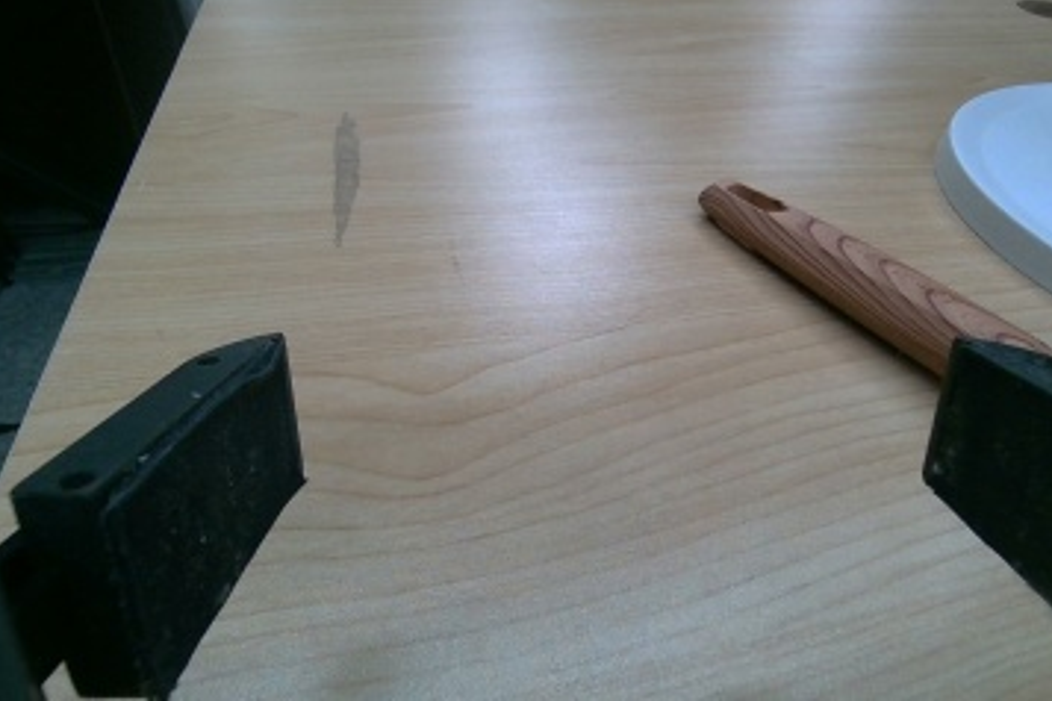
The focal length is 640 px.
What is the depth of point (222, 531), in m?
0.07
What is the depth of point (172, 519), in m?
0.06
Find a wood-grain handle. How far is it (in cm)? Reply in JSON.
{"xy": [897, 301], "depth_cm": 17.3}
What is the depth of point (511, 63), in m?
0.31
